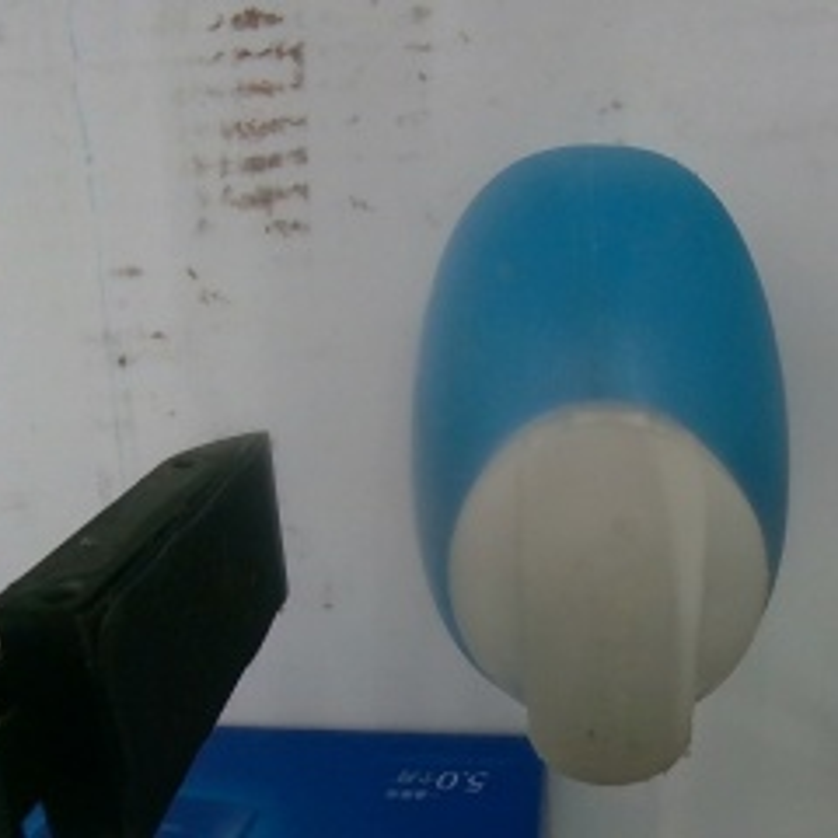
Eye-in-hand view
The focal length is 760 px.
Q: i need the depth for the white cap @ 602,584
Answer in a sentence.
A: From the lens, the white cap @ 602,584 is about 6.9 centimetres away.
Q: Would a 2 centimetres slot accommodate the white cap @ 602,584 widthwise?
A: Nope.
